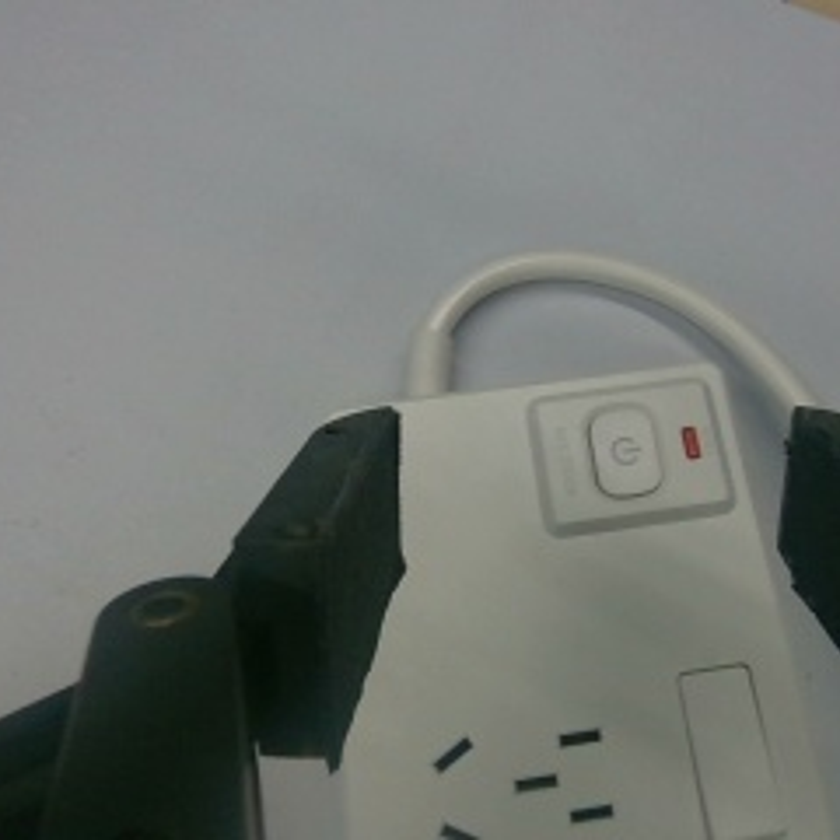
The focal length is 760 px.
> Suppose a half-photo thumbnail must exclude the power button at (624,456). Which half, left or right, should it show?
left
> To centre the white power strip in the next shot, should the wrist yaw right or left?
right
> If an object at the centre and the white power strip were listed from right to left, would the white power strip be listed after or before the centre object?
before
